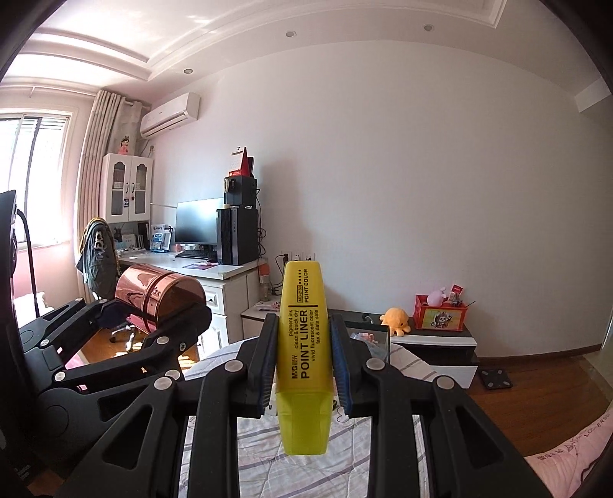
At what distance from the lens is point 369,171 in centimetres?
146.4

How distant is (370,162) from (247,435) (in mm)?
1594

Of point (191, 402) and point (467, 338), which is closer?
point (191, 402)

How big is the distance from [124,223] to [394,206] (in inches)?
100.10

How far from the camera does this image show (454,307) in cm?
121.9

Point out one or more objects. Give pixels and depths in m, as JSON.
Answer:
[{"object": "yellow highlighter", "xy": [303, 345], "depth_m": 0.103}]

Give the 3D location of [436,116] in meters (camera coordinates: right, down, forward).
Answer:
(0.957, -1.037, 1.235)

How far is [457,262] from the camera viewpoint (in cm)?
135.8

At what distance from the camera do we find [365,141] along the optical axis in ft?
4.714

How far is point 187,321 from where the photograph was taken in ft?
0.402

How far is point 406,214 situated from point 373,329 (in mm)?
1091

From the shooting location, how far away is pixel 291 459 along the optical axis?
0.825ft

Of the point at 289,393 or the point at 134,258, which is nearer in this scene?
the point at 289,393

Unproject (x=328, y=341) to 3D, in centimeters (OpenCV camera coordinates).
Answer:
(1.2, 3.7, 10.5)

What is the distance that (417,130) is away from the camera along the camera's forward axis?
1308 millimetres

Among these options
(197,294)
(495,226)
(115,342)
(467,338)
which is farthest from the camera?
(115,342)

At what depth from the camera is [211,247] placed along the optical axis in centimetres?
181.2

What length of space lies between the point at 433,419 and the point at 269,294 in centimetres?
169.7
